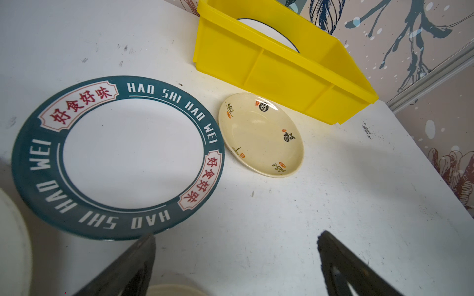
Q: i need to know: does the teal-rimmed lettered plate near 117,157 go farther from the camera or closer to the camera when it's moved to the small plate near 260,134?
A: farther
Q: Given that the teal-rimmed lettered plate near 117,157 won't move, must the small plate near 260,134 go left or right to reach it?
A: left
